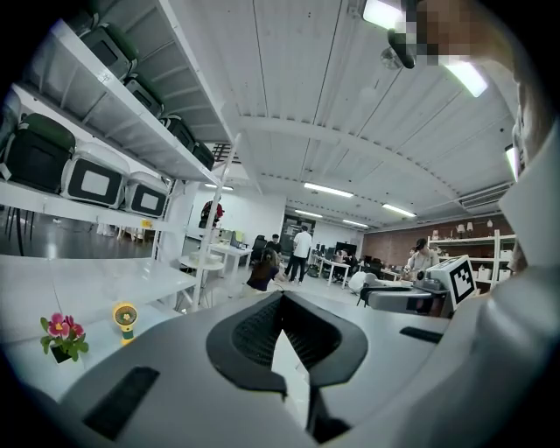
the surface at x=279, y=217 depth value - 4.6 metres
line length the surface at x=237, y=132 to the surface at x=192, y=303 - 2.6 metres
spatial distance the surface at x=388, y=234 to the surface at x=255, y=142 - 6.2 metres
